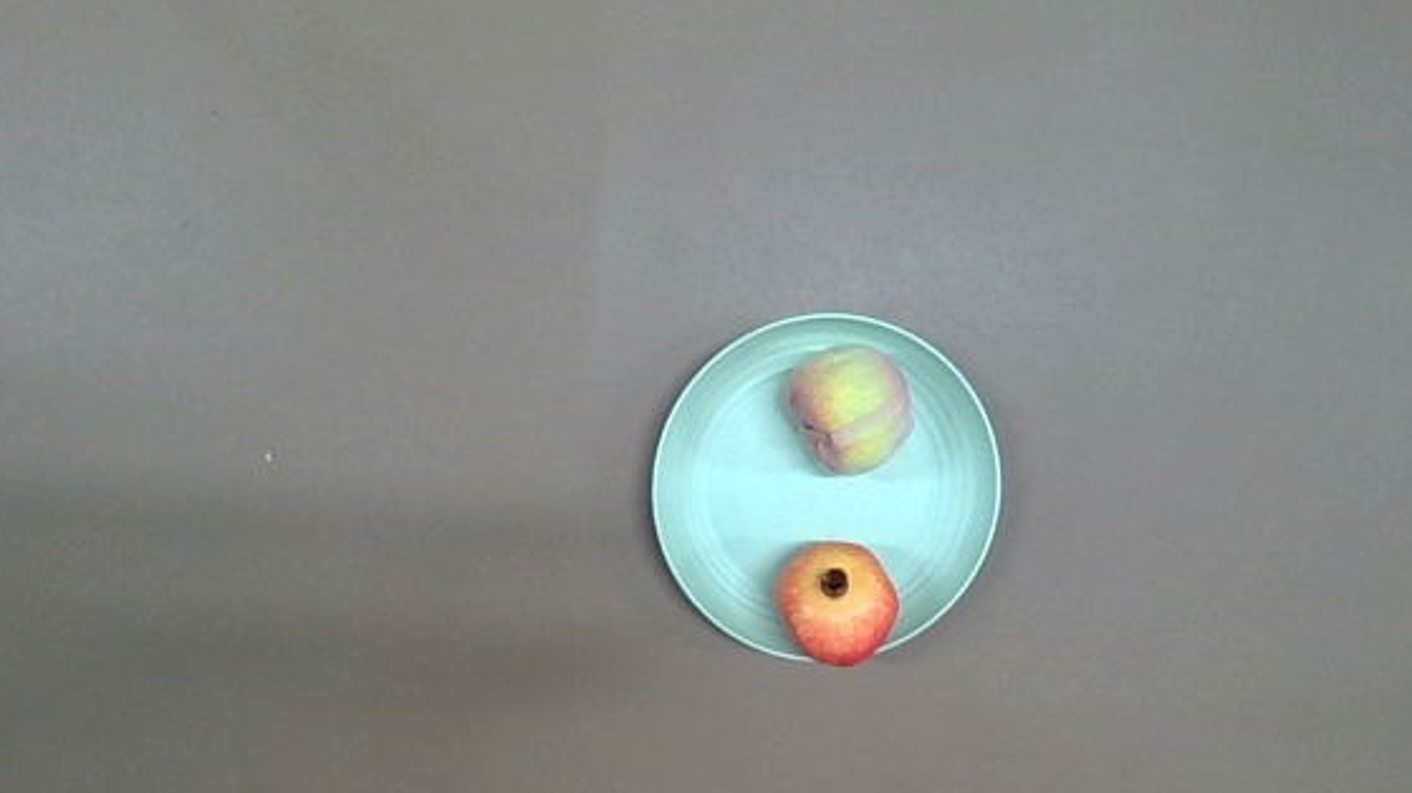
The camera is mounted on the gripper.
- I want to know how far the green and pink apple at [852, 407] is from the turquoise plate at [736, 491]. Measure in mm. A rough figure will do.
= 108
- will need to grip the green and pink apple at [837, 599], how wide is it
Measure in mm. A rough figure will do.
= 68
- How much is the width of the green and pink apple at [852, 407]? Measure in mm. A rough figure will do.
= 66
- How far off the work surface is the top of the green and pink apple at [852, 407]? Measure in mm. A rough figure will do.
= 69
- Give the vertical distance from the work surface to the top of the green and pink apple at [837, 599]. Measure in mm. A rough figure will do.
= 75
